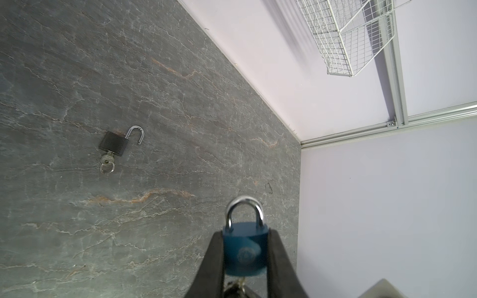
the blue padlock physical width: 2cm.
